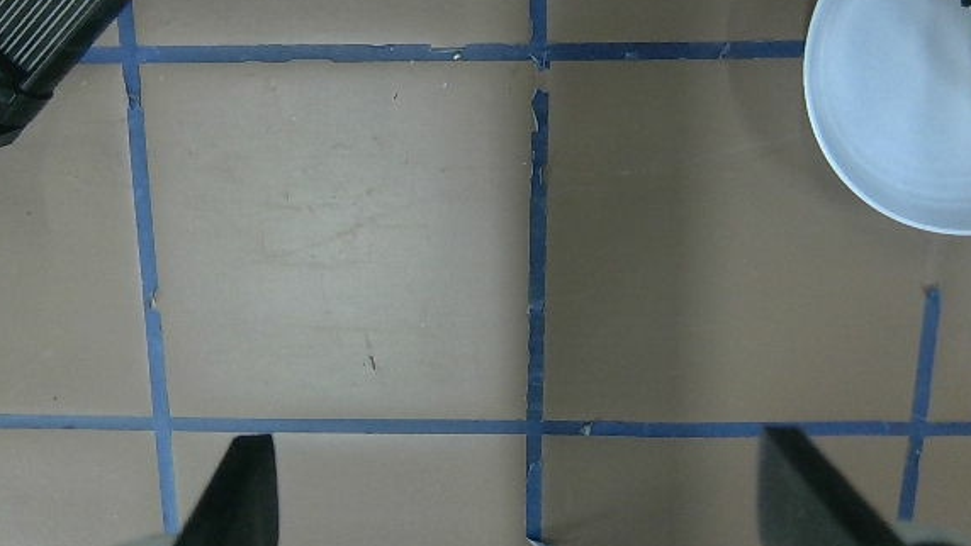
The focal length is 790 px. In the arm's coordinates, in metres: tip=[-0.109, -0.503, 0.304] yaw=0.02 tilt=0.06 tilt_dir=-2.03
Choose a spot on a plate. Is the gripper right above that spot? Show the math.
Plate: pixel (895, 58)
Where the gripper would land: (487, 177)
Offset right in the picture ≈ 0.230 m
Offset up in the picture ≈ 0.064 m
Picture right, in the arm's axes = (cos(yaw), sin(yaw)) = (cos(0.02), sin(0.02)) = (1.000, 0.020)
Picture up, in the arm's axes = (-sin(yaw), cos(yaw)) = (-0.020, 1.000)
Move = offset right × picture right + offset up × picture up = 0.230 × (1.000, 0.020) + 0.064 × (-0.020, 1.000) = (0.229, 0.069) m
New position = tip + move = (-0.109, -0.503) + (0.229, 0.069) = (0.120, -0.434) m
Distance to move = √(0.229² + 0.069²) = 0.239 m
Lined up (within 0.02 m)? 0.239 ≥ 0.02, so no
